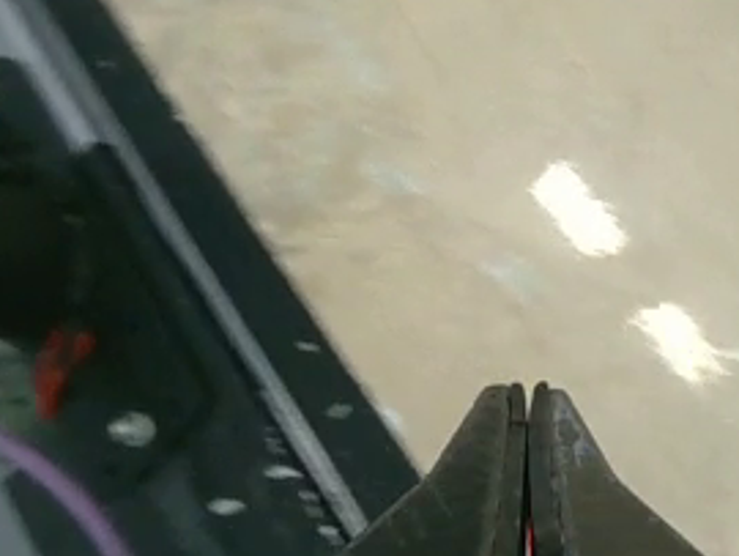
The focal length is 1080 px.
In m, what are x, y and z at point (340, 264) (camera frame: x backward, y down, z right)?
(-0.402, -0.005, -0.009)

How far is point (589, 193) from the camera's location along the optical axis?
1.133 ft

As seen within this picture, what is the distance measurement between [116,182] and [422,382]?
0.17 metres

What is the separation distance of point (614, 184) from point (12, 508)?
0.30m

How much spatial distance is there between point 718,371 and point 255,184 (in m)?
0.20

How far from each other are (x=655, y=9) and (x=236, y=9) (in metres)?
0.18

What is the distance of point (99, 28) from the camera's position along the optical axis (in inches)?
19.20

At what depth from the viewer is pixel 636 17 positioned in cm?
34.0

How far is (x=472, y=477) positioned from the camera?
0.347 feet

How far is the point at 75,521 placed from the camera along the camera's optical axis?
0.46 m

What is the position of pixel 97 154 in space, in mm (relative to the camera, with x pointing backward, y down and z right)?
(-472, -51, -112)

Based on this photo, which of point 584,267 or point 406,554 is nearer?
point 406,554

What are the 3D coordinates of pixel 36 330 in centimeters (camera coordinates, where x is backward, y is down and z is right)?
(-45.3, 2.1, -13.0)

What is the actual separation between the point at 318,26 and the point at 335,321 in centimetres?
11.2

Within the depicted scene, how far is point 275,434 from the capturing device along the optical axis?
41.1 centimetres

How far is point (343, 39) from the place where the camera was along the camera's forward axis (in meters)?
0.41

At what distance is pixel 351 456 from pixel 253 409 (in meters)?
0.05

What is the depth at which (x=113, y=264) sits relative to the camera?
45.3cm

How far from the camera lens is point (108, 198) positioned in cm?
46.3
